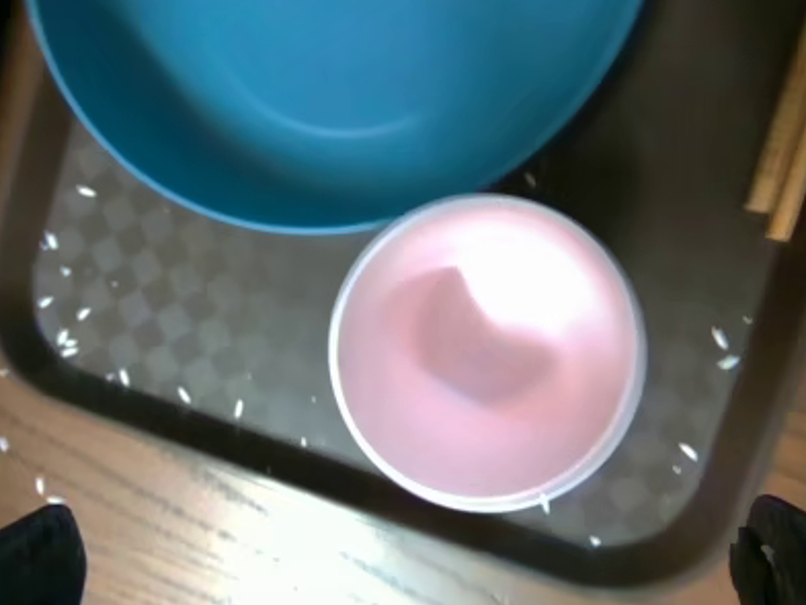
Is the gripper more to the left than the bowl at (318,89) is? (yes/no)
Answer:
No.
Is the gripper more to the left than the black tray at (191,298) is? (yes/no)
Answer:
No.
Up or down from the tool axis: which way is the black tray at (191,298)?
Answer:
Down.
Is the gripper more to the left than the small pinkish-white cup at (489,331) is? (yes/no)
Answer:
Yes.
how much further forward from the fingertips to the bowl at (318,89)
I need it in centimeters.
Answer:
19.6 centimeters.
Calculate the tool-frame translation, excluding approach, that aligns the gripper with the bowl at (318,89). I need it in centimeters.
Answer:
3.1 centimeters left and 4.6 centimeters up.
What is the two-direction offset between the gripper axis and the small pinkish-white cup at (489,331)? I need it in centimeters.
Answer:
3.3 centimeters right and 3.4 centimeters down.
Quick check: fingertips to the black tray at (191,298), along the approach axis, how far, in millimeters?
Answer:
172 millimeters.
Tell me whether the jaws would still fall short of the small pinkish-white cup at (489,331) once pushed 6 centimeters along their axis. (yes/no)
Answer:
Yes.
